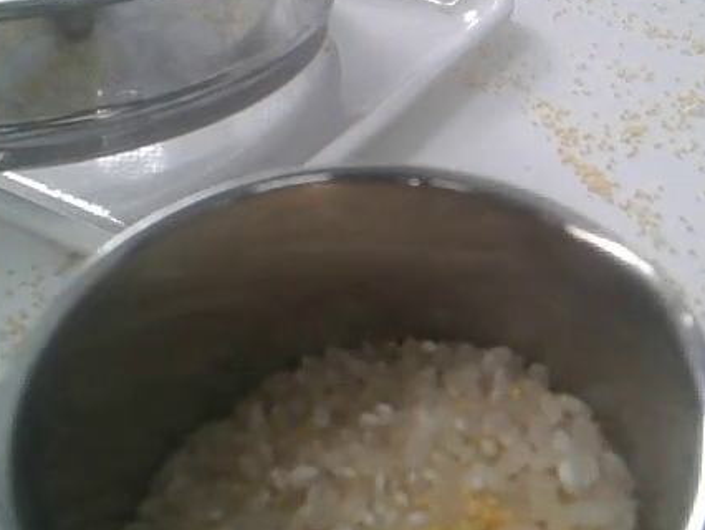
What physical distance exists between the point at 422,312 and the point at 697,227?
130 mm

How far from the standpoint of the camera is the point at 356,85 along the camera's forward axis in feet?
0.945

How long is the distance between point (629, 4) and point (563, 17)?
29mm

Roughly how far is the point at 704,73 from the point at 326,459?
23.7cm

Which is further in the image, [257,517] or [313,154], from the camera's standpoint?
[313,154]

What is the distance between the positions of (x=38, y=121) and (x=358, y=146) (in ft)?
0.293

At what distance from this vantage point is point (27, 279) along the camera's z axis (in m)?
0.217

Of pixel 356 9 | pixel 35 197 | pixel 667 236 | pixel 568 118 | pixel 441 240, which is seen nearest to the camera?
pixel 441 240

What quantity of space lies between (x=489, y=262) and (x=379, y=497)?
0.035 m

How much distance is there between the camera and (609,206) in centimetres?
22.7

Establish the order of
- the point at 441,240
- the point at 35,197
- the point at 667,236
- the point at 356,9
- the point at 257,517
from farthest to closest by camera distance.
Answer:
the point at 356,9 → the point at 35,197 → the point at 667,236 → the point at 441,240 → the point at 257,517

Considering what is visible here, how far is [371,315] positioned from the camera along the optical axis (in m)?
0.119

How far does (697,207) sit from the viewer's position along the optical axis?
223 mm

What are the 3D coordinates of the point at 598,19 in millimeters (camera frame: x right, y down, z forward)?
(96, -96, 317)

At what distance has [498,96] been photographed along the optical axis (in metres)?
0.277

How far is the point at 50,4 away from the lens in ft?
0.678

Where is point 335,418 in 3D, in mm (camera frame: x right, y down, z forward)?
(-2, 20, 109)

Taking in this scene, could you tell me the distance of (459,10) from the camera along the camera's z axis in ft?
1.059

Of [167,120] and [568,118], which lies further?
[568,118]

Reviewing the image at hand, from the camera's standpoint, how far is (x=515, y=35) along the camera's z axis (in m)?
0.311

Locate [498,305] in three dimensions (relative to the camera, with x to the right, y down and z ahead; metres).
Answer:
(0.020, 0.006, 0.111)

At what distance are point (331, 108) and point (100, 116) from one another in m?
0.079

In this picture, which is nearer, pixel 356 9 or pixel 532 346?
pixel 532 346
